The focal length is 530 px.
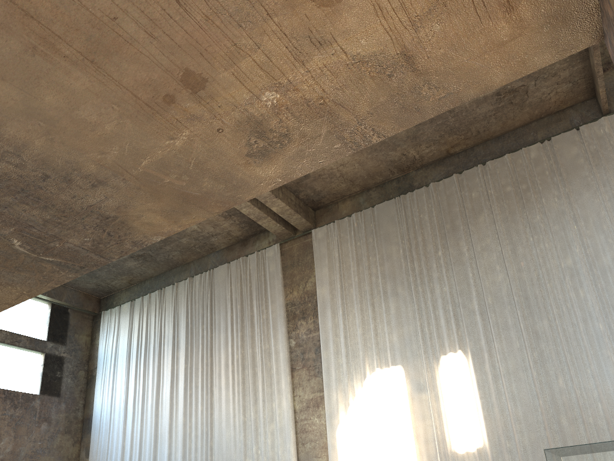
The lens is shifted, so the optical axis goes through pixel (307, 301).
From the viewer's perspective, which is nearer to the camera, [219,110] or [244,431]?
[219,110]

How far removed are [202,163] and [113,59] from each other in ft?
3.47

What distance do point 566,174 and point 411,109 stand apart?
8.91m

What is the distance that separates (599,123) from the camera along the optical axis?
11.0 m

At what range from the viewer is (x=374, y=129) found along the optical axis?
3827 millimetres

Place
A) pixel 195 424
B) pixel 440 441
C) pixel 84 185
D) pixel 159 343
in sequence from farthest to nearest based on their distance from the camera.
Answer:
pixel 159 343 > pixel 195 424 > pixel 440 441 > pixel 84 185

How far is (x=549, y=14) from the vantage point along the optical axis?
3.03 m

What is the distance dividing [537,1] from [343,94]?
1.22m

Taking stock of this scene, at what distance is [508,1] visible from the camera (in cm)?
294

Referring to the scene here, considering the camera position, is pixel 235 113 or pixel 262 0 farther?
pixel 235 113

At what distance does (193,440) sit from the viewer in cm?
1446

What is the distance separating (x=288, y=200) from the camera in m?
13.6

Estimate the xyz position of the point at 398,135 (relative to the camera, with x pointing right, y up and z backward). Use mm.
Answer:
(2108, 3819, -12146)

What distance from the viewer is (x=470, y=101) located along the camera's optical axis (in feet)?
37.1

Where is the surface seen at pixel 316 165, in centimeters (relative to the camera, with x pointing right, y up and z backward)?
(8, 107, -416)

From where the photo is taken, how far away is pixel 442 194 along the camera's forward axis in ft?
41.2

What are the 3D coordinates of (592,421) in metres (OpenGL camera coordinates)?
(5.14, -2.15, -9.48)

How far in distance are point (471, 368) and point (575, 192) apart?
166 inches

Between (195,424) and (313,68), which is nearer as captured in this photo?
(313,68)

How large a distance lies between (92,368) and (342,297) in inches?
391

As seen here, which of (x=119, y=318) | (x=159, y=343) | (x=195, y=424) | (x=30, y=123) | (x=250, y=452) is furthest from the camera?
(x=119, y=318)

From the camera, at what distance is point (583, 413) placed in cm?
957

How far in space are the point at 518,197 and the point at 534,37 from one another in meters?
8.99
